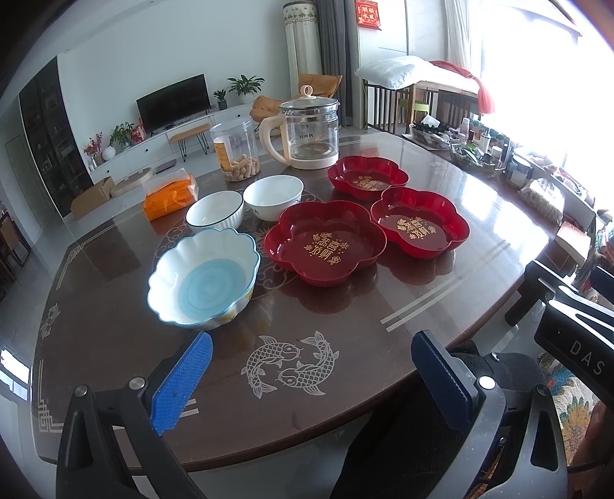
<question>Estimate how far from the lens the scalloped blue-and-white bowl near column 203, row 276 is. [m]</question>
<answer>0.352</answer>
<question>between the spot at column 428, row 135 and the orange tissue pack near column 171, row 196 which is further from camera</question>
<answer>spot at column 428, row 135</answer>
<question>ok so the spot at column 253, row 222 and the spot at column 171, row 413, which one is further away from the camera in this shot</question>
<answer>spot at column 253, row 222</answer>
<question>Find the distance between the spot at column 215, row 398 and the camera. [m]</question>
<answer>0.234</answer>
<question>Tell me the distance from the viewpoint to the plain white bowl near column 273, row 196. [m]</question>
<answer>0.460</answer>
